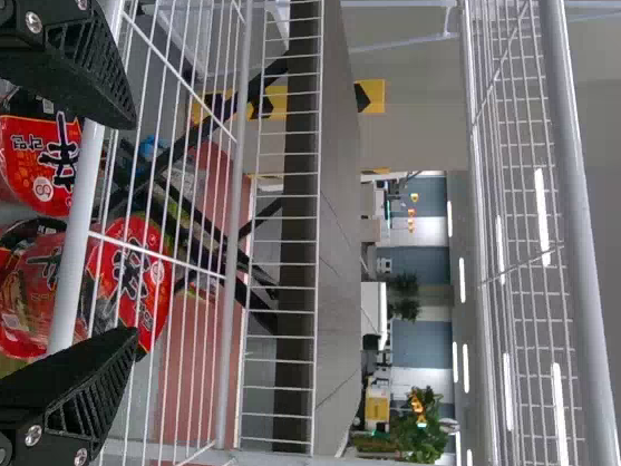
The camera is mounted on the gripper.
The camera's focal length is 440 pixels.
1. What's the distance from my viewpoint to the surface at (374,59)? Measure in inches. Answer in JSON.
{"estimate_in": 64.9}
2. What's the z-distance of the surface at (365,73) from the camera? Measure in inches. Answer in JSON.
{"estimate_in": 64.7}
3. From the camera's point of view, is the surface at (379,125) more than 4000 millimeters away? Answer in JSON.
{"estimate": false}
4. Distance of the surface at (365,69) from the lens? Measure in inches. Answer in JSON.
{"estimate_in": 64.9}
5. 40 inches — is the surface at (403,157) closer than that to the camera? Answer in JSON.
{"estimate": false}
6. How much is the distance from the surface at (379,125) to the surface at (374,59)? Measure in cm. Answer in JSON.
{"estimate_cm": 27.4}
